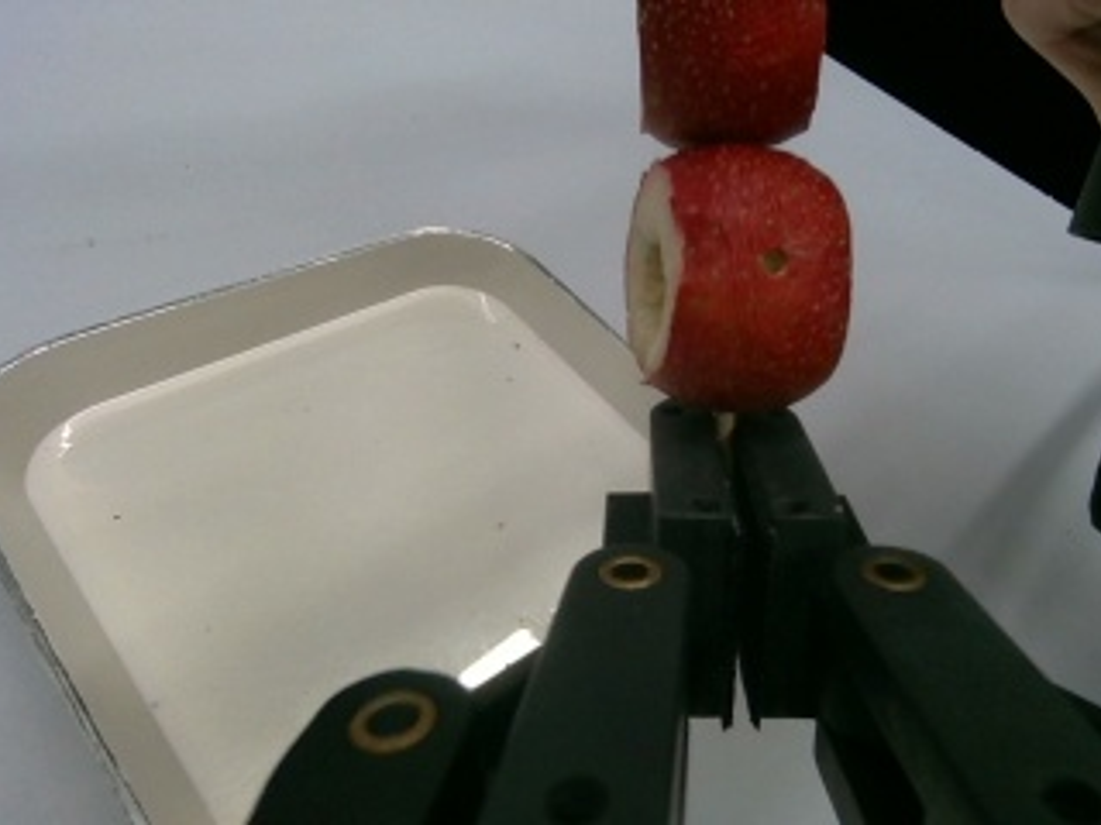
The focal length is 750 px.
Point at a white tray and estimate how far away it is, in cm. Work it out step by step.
Location: (287, 472)
Edges: (39, 637), (608, 330)
Apparent size = sqrt((608 - 39)^2 + (637 - 330)^2) = 647 px
Actual size: about 15.0 cm
Distance from the camera = focal length * actual size / apparent size = 750 * 15.0 / 647 = 17.4 cm
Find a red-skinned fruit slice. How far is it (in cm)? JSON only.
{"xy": [738, 249], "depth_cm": 8.0}
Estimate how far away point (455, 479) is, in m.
0.196
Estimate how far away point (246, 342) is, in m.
0.204
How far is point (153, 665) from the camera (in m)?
0.149
